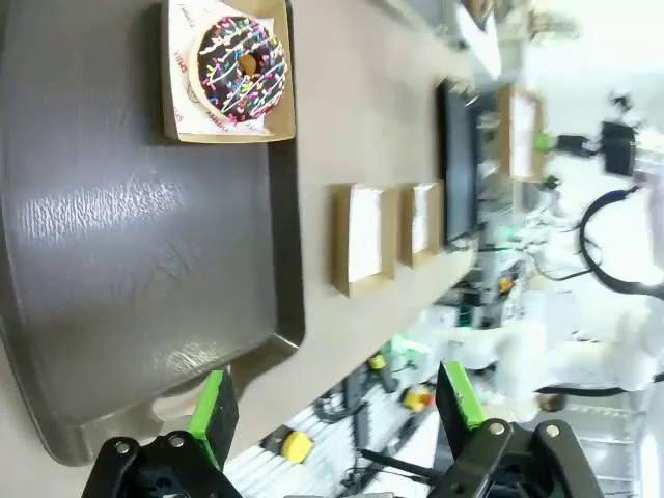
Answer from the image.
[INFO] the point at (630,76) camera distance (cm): 285.3
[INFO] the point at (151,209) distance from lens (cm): 26.7
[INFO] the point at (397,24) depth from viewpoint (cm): 57.4
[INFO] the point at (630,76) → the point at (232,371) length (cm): 472.6
